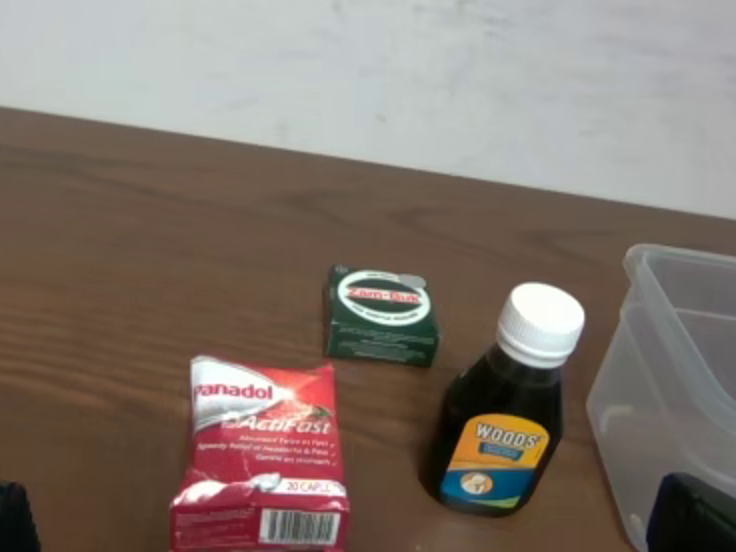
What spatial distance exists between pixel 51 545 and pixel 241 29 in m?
0.43

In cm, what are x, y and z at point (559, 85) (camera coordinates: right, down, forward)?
(16.4, -16.5, 57.2)

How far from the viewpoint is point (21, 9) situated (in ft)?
1.77

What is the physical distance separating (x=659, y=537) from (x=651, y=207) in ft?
1.97

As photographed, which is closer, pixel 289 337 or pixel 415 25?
pixel 289 337

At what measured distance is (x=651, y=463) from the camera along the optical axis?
285 millimetres

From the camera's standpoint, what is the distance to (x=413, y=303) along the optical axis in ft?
1.26

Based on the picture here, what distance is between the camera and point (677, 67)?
563 mm

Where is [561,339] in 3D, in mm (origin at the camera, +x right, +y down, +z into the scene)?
(71, 23, 244)

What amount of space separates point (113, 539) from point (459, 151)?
45.6cm

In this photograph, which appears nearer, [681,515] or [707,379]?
[681,515]

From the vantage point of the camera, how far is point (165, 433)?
0.31 m

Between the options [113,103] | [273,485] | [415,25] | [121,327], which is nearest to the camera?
[273,485]

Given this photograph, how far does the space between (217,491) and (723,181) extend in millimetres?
569

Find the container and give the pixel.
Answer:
(693, 353)

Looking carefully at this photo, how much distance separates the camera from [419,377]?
1.226 ft

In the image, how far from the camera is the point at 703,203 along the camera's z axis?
63.8 cm

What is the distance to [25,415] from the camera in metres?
0.30
